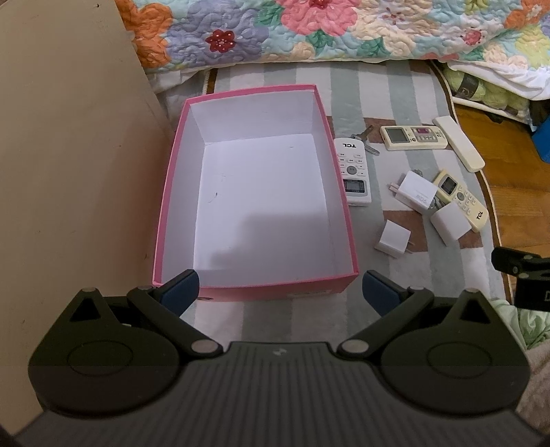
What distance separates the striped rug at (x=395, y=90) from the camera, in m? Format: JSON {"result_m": 0.454}
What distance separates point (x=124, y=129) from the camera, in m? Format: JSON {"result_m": 0.262}
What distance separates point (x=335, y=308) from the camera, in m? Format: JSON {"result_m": 0.314}
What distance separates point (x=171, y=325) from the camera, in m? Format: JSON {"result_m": 0.070}
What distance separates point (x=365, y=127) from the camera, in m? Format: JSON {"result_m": 0.441}
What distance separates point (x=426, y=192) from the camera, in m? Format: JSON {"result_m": 0.342}
